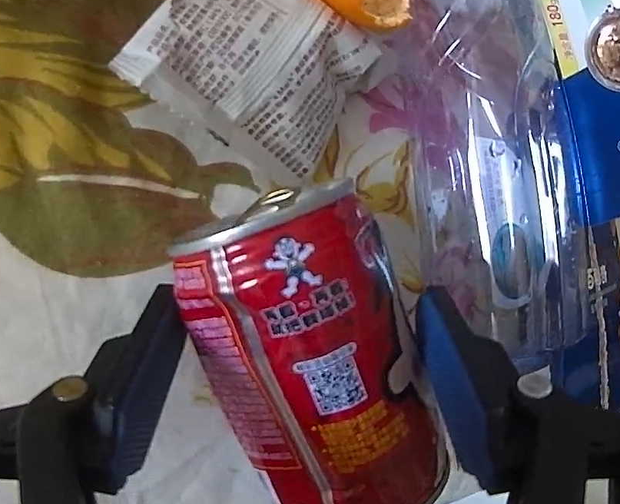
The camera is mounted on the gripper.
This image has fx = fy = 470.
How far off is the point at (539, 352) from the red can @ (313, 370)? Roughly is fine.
9 centimeters.

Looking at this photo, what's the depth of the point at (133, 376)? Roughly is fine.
8 centimeters.

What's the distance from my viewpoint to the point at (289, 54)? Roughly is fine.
13 centimeters.

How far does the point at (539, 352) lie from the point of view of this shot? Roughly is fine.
14 centimeters.

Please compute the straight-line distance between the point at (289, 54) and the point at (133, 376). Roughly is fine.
10 centimeters.

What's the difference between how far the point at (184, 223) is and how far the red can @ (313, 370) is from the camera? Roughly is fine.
4 centimeters.

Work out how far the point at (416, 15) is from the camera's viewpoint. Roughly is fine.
14 centimeters.

